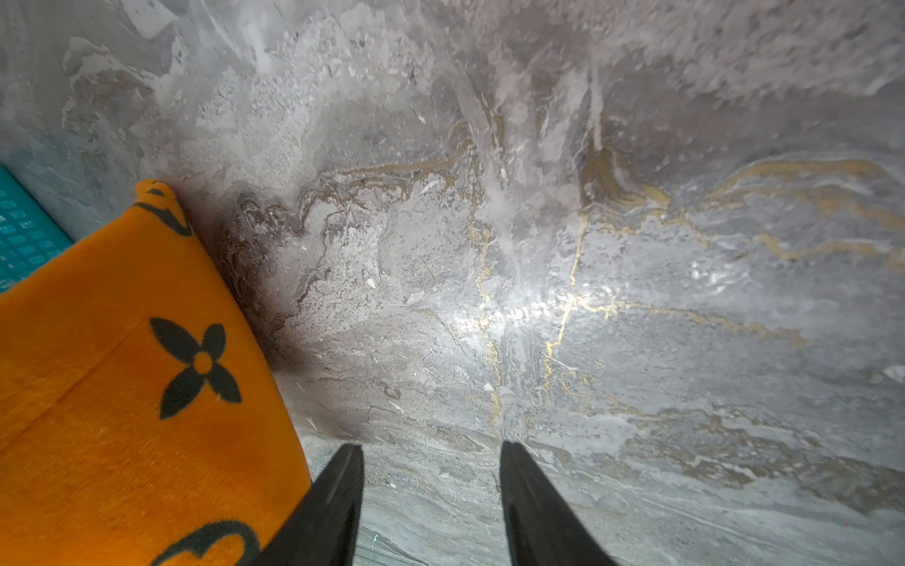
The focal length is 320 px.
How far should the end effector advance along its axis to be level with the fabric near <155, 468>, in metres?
0.042
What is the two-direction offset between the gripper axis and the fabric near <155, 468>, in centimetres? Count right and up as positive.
(-14.7, -6.6)
